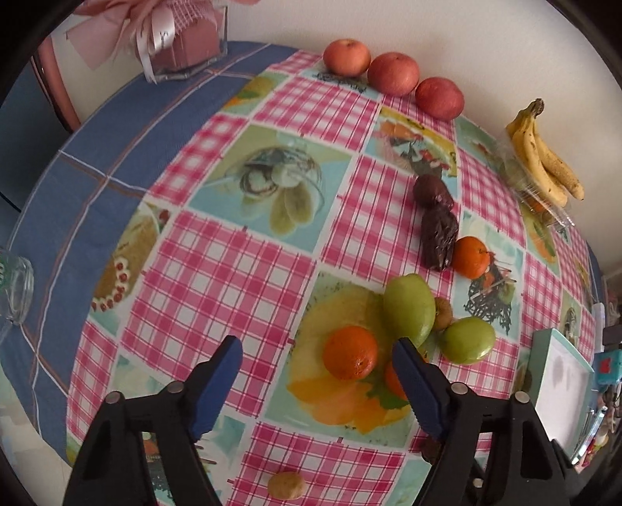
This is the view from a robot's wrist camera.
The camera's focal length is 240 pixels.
the tangerine at <350, 350> physical width:
35 mm.
